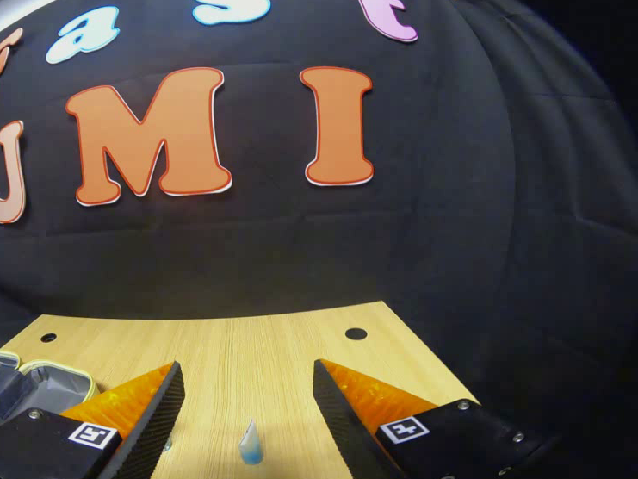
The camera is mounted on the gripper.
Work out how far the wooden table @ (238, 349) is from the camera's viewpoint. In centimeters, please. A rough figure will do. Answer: roughly 54 cm
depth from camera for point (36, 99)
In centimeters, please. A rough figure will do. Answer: roughly 31 cm
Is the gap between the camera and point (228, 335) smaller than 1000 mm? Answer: yep
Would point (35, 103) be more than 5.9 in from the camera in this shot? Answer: yep
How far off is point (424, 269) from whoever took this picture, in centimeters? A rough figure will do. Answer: roughly 74 cm
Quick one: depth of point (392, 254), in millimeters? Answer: roughly 697 mm
